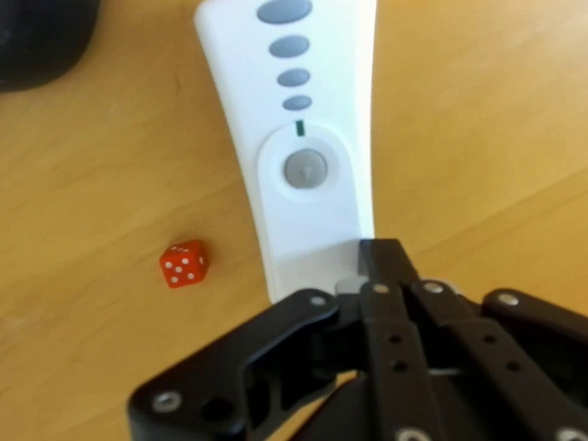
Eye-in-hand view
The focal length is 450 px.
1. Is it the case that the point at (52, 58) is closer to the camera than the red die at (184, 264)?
yes
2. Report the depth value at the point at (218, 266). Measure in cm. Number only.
21.1
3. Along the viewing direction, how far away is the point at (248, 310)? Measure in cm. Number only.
21.9
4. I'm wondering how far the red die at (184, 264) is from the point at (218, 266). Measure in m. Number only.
0.019
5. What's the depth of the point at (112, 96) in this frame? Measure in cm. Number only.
18.5
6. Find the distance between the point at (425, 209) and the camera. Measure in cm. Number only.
20.0
